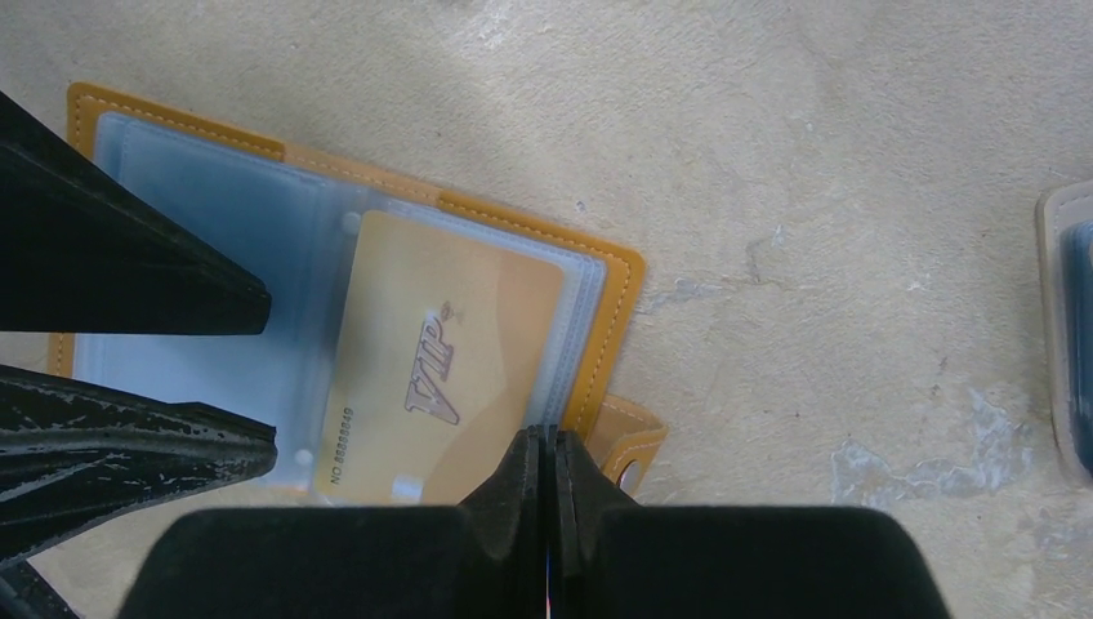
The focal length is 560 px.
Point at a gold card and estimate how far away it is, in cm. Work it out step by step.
Pixel: (453, 297)
Edges: (338, 352), (529, 395)
Apparent size = √((529 − 338)² + (395 − 352)²) = 196 px
Real size ≈ 5.5 cm
Depth = focal length × real size / apparent size = 560 × 5.5 / 196 = 15.7 cm
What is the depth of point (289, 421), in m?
0.162
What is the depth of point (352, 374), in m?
0.158
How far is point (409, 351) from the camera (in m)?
0.156
